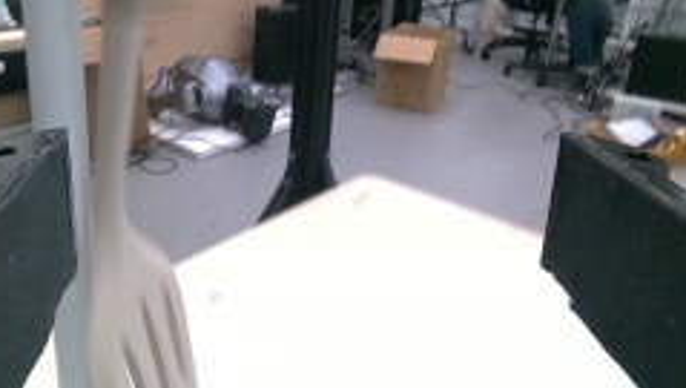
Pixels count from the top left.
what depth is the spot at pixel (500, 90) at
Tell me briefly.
The camera is 3.65 m from the spot at pixel (500, 90).

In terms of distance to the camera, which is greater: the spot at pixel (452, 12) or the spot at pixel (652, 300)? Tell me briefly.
It's the spot at pixel (452, 12).

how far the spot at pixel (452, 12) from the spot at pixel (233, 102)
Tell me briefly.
2.05 m or so.

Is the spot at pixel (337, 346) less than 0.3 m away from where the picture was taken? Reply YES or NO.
NO

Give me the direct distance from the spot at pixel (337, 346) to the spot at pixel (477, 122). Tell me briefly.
Approximately 2.69 m.

